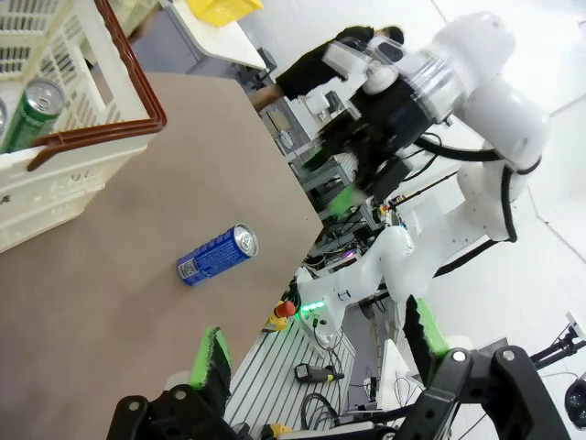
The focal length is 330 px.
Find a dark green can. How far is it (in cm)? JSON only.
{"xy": [31, 112], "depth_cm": 23.6}
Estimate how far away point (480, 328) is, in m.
2.981
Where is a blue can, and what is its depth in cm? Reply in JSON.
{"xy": [217, 254], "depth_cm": 47.1}
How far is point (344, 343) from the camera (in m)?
1.169
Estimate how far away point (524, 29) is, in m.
2.747
